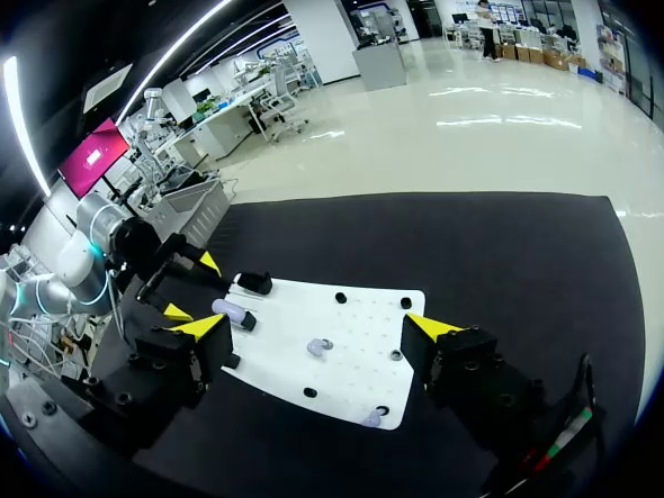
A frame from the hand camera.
Is the spot at pixel (315, 106) at less than 200 centimetres from the camera? Yes or no?
Answer: No.
Is the spot at pixel (213, 102) at less than 480 centimetres from the camera? Yes or no?
Answer: Yes.
Is the spot at pixel (443, 168) at less than 320 centimetres from the camera? Yes or no?
Answer: Yes.
Is the spot at pixel (402, 304) at less than 20 centimetres from the camera? Yes or no?
Answer: No.
Is the spot at pixel (402, 177) at less than 230 centimetres from the camera? Yes or no?
Answer: Yes.
Is the spot at pixel (403, 75) at less than 680 centimetres from the camera? Yes or no?
Answer: Yes.
What distance separates the spot at pixel (257, 410) from the camera? Answer in a sentence.
Answer: It's about 23 centimetres away.
